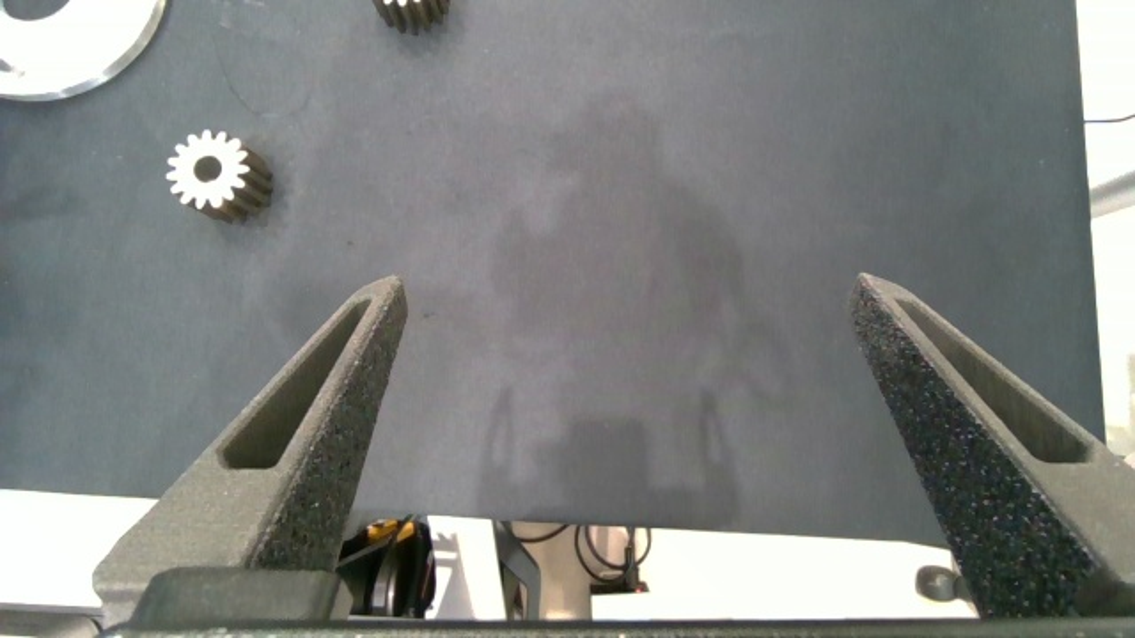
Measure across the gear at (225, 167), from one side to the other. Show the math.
Actual span ≈ 4.2 cm
Edge pixels: (204, 213), (238, 139)
Span in the image = sqrt((238 - 204)^2 + (213 - 139)^2) = 81 px
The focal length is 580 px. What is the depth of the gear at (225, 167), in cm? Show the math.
Distance from the camera = focal length * actual span / span in the image = 580 * 4.2 / 81 = 30.1 cm
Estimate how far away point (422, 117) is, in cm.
32.2
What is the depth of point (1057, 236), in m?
0.311
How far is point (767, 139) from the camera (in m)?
0.319
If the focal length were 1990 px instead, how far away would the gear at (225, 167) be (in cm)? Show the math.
Distance from the camera = focal length * actual span / span in the image = 1990 * 4.2 / 81 = 103.2 cm
